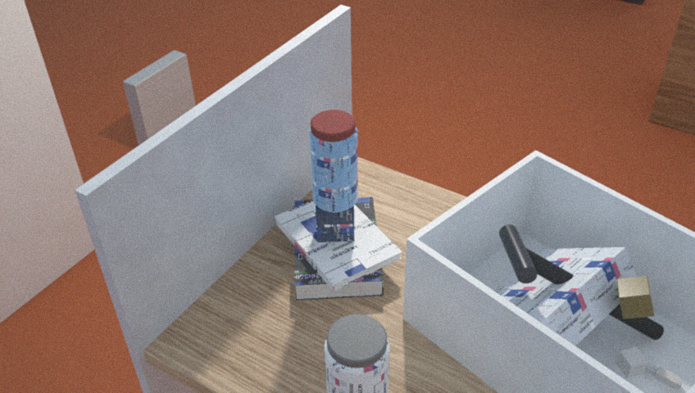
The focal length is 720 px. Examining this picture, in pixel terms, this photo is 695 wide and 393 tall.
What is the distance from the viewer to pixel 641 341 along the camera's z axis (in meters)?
1.07

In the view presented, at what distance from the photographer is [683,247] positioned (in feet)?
3.33

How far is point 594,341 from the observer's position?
1069 mm

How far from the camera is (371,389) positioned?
0.91 meters

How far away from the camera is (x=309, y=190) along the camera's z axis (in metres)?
1.35

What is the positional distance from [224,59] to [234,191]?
2389mm

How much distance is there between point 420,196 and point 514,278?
298 mm

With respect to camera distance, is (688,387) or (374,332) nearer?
(374,332)

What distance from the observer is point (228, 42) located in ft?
11.60

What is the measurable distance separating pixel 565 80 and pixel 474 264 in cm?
225.8

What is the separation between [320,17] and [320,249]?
9.047ft

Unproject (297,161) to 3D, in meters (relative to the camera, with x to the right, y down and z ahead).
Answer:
(-0.088, -0.062, 1.277)

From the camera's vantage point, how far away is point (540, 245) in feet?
4.03

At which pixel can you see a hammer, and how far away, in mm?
(559, 276), 1000 mm

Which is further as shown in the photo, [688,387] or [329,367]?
[688,387]

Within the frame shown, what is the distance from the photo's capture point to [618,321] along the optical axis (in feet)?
3.60

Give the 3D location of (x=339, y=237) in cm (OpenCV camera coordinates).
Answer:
(-1.3, 6.6, 116.6)

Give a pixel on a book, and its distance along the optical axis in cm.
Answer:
[338, 255], 115.0 cm

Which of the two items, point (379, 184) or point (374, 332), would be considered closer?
point (374, 332)
